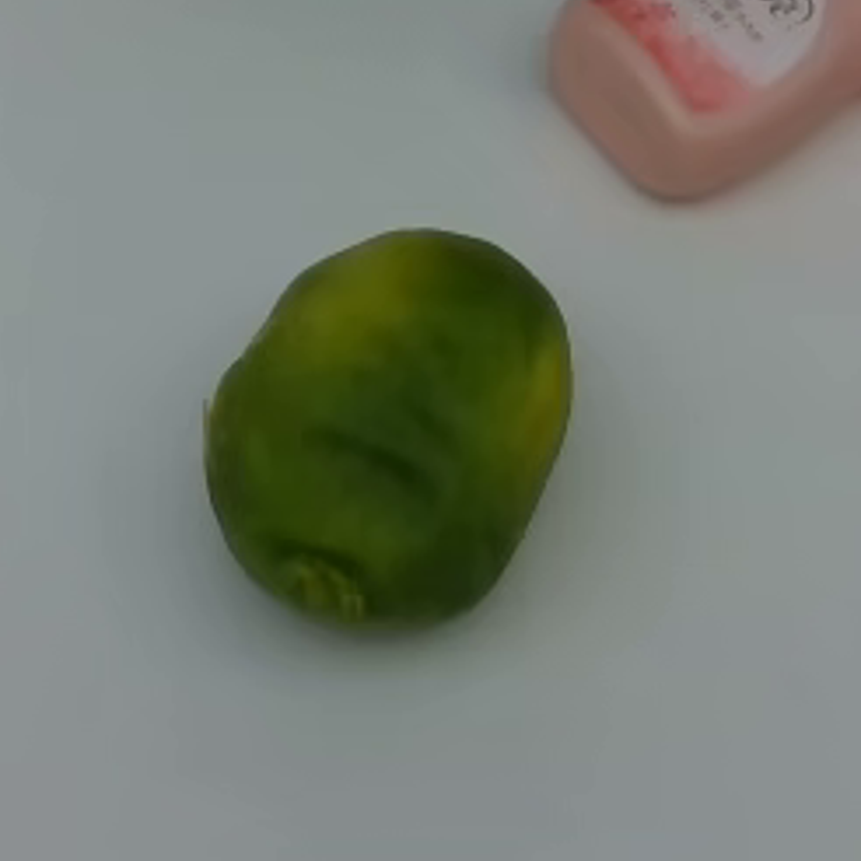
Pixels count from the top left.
The Euclidean distance from the pink bottle at x=715, y=50 to the green fruit at x=390, y=418 measures 12.4 centimetres.
In this photo, of the green fruit at x=390, y=418 and the pink bottle at x=715, y=50, the one closer to the camera is the green fruit.
The width across the green fruit at x=390, y=418 works out to 5.7 centimetres.
